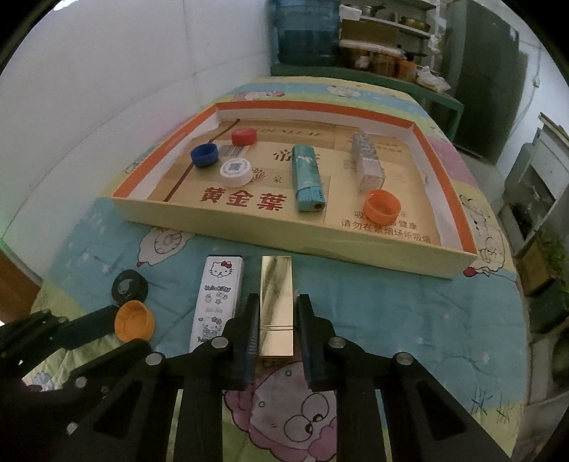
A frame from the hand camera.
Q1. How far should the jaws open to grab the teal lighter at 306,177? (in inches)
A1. Around 0.9 in.

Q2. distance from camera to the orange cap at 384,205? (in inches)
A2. Around 6.5 in.

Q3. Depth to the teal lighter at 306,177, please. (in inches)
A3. Around 6.9 in.

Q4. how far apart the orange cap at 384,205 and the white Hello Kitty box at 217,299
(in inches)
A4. Around 5.7 in.

